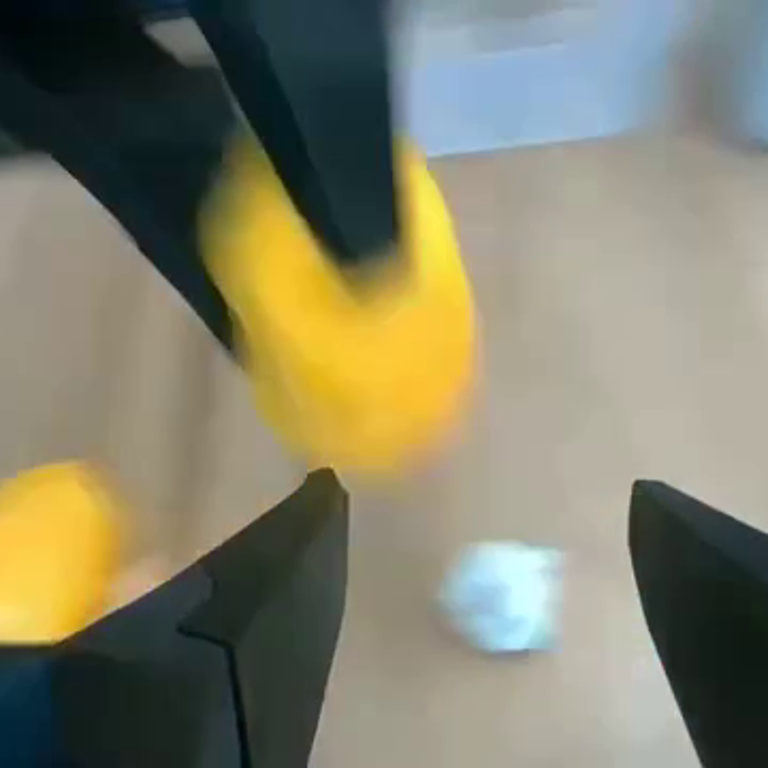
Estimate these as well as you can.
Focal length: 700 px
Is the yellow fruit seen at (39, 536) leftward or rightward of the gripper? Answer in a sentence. Measured against the claw, the yellow fruit seen at (39, 536) lies left.
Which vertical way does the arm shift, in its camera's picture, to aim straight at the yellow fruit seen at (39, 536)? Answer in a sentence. The gripper, to aim squarely at the yellow fruit seen at (39, 536), must move in the image down.
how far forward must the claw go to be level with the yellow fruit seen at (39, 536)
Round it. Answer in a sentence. Ignoring sideways offset, the yellow fruit seen at (39, 536) is ahead of the fingertips along the gripper's pointing direction by 0.10 m.
